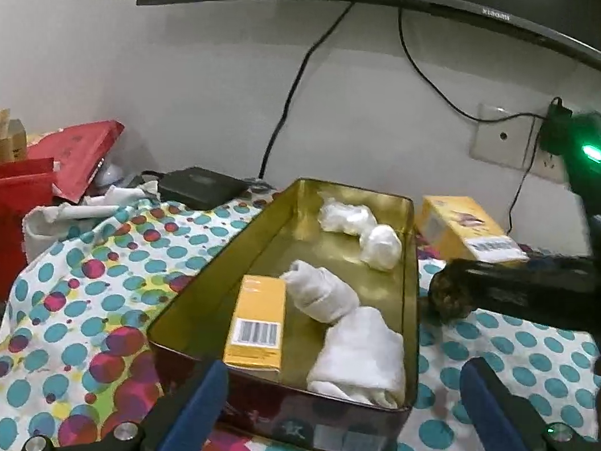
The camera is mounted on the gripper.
narrower than 10 mm, the small yellow carton at pixel x=255, y=334?
Answer: no
